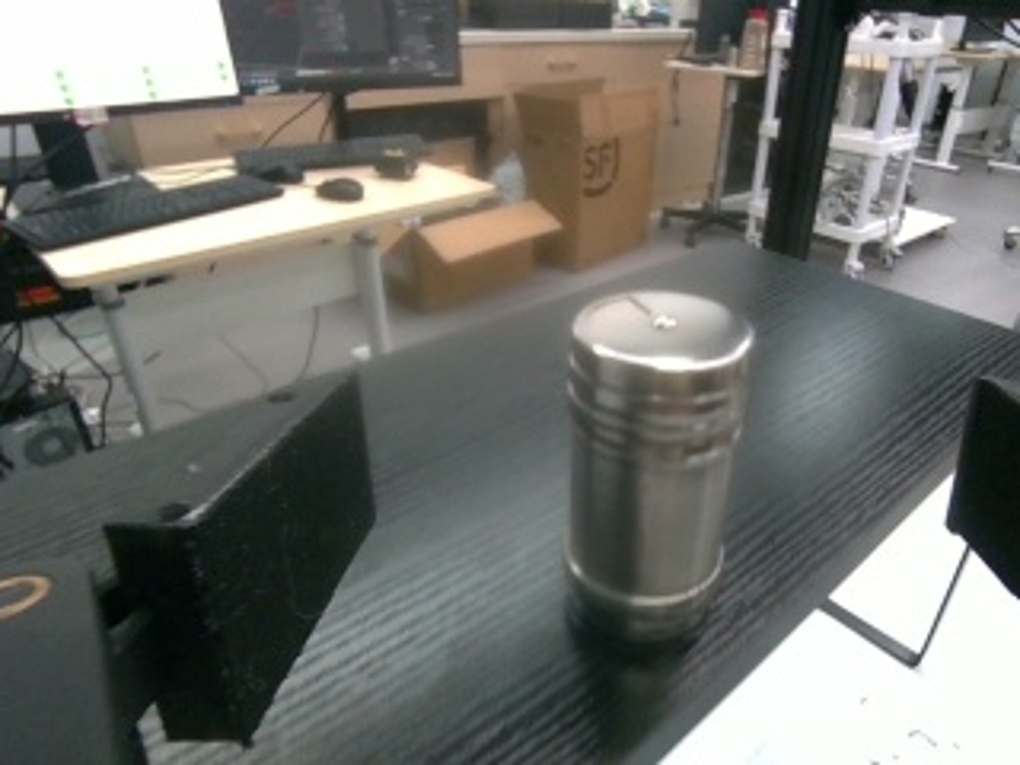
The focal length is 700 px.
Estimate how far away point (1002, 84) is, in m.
4.61
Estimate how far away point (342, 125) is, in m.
1.68
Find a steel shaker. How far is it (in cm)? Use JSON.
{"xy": [658, 463], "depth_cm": 14.5}
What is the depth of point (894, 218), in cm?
287.4
